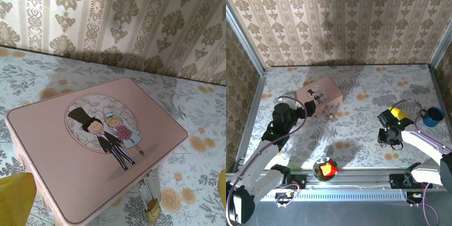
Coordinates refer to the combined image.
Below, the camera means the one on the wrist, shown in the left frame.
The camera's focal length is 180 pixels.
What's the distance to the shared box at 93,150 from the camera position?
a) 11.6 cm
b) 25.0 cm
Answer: b
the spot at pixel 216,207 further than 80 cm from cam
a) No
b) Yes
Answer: a
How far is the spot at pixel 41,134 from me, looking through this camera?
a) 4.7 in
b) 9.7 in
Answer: b
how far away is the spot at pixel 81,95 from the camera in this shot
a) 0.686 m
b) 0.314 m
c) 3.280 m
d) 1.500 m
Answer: b
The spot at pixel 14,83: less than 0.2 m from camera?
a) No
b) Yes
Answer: a
